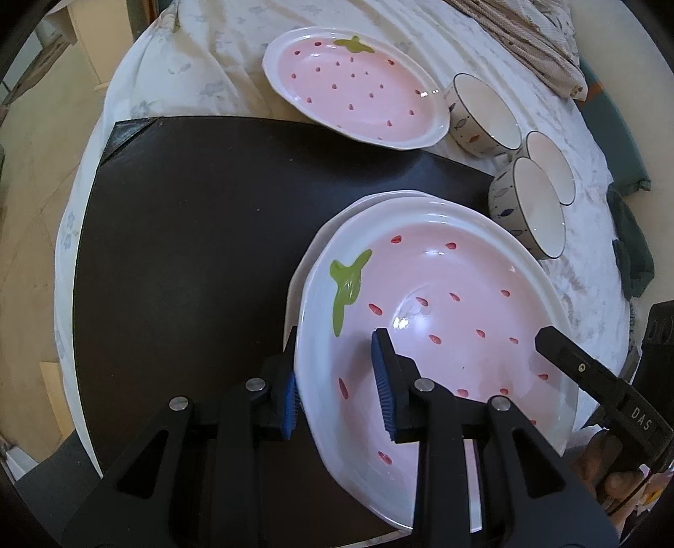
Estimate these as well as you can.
The camera is separated from the spot at pixel [260, 290] by 15.7 centimeters.
From where the picture was taken, the pink strawberry plate @ [442, 303] is about 15.9 centimeters away.
The distance from the camera to the spot at pixel [520, 88] is 34.1 centimeters.
The black mat @ [189, 252] and the pink strawberry plate @ [442, 303] are 16.7 centimeters apart.
The spot at pixel [520, 88] and the spot at pixel [203, 347] are 67.1 centimeters apart.
